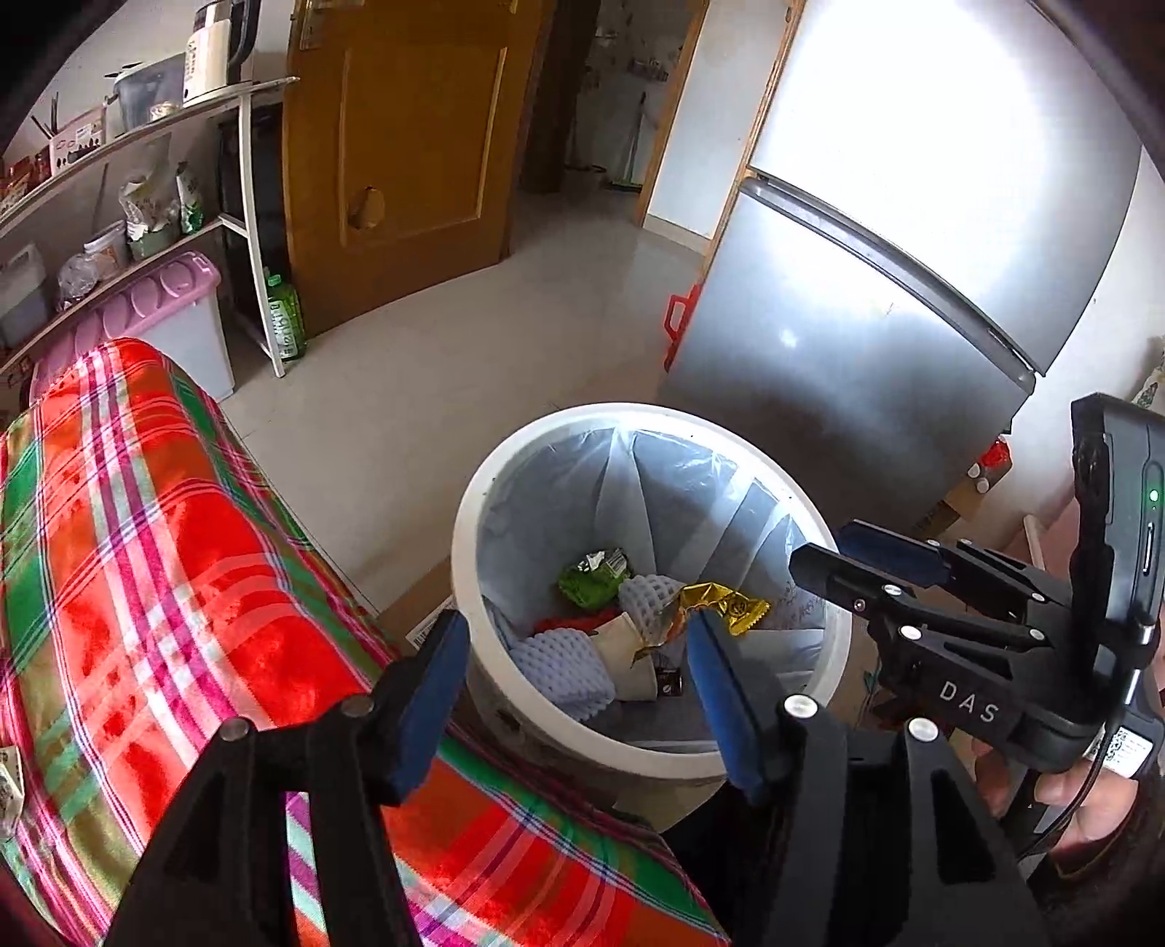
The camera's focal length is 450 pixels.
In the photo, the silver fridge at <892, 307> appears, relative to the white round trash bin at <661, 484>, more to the right.
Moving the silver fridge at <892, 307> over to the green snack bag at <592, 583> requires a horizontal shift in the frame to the left.
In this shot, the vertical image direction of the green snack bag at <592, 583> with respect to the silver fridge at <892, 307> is down.
